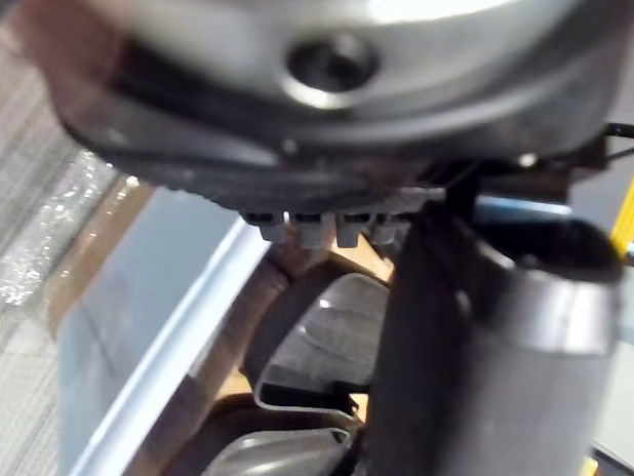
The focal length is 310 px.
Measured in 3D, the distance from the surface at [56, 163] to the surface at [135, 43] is 74.9 centimetres.
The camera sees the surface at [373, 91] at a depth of 4.3 centimetres.
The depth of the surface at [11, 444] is 71.2 centimetres.
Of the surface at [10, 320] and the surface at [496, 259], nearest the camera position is the surface at [496, 259].
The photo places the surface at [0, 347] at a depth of 64.4 centimetres.
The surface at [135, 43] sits 4.2 centimetres from the camera.
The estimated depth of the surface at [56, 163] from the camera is 61.4 centimetres.
